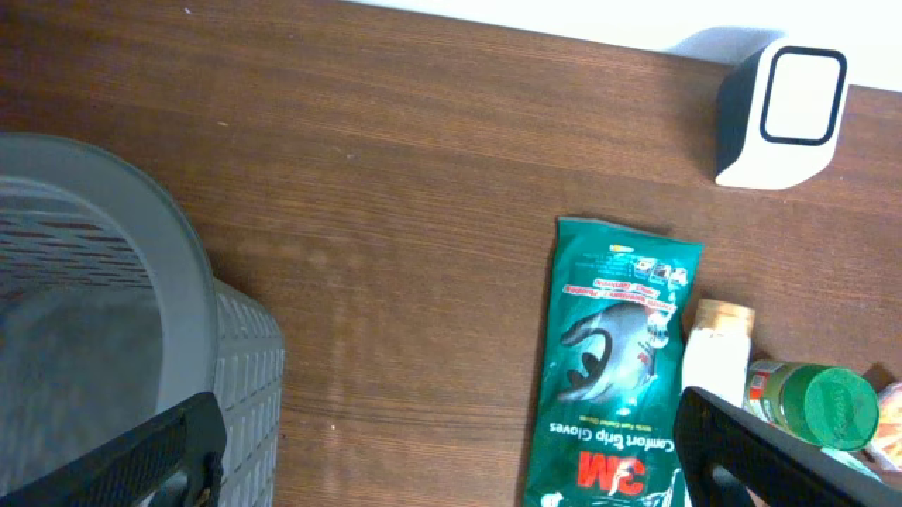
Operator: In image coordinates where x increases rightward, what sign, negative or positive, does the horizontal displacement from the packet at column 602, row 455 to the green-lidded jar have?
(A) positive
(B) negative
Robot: A
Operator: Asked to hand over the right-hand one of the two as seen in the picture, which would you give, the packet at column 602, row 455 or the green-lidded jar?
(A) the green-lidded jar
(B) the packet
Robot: A
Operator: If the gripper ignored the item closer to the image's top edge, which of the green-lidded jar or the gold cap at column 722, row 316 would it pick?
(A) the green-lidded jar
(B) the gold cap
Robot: A
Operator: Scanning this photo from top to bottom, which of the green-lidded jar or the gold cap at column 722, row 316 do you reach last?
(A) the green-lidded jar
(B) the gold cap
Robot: A
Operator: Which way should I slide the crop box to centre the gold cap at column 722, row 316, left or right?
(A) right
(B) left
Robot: A
